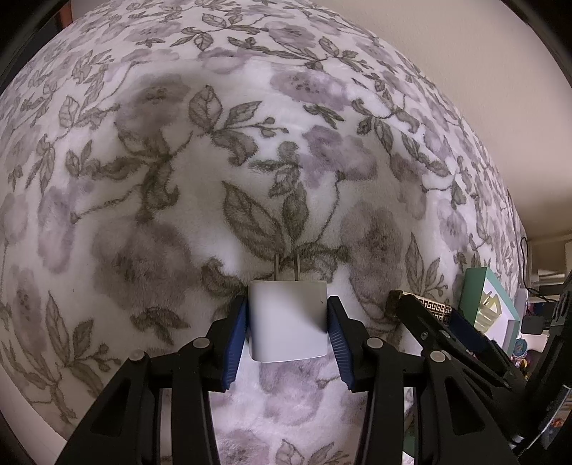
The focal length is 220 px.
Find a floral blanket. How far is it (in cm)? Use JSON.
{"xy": [177, 142], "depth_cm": 12.3}
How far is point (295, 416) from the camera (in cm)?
12.4
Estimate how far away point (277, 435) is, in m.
0.117
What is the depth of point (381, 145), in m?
0.174
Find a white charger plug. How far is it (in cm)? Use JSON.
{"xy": [289, 320], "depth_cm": 10.5}
